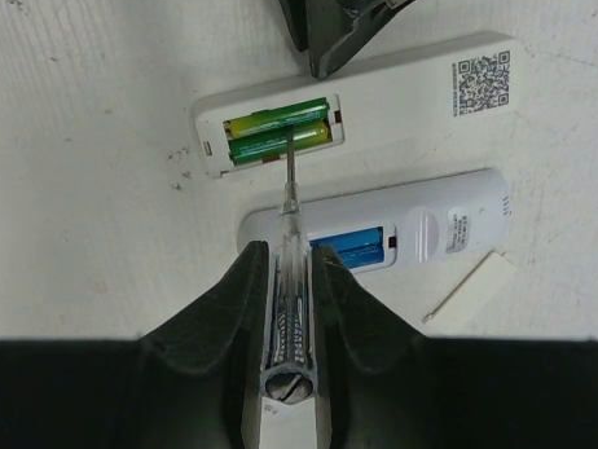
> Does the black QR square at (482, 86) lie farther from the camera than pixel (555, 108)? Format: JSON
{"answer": false}
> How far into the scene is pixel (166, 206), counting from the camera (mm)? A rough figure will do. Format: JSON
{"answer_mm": 243}
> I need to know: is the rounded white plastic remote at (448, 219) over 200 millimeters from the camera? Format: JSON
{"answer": true}
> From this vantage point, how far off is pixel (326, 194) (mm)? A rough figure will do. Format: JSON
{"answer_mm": 260}
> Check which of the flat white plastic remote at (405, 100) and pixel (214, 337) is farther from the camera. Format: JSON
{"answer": "flat white plastic remote at (405, 100)"}
